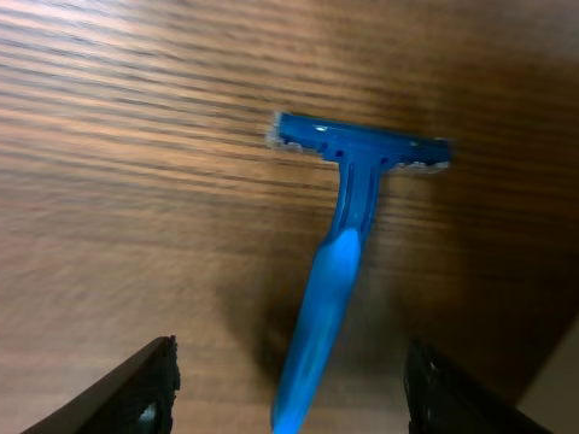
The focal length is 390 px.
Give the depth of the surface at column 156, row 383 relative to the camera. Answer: 0.081 m
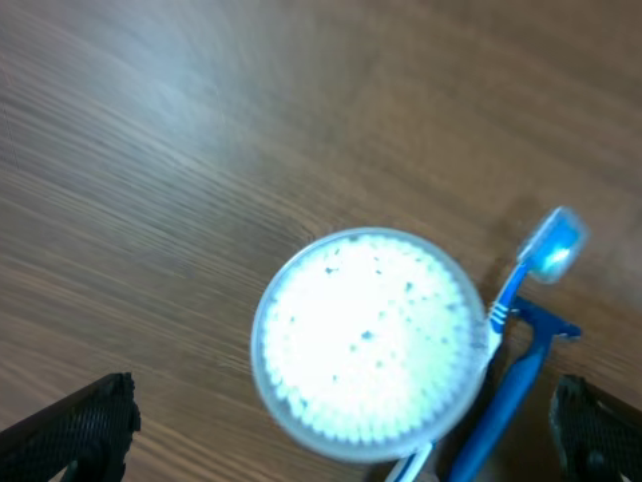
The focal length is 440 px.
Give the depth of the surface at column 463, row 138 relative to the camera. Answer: 0.226 m
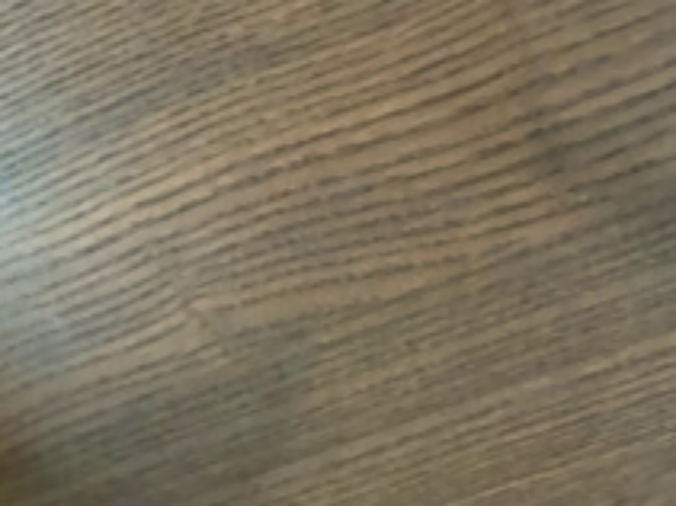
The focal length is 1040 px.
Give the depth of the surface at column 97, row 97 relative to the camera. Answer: 0.193 m
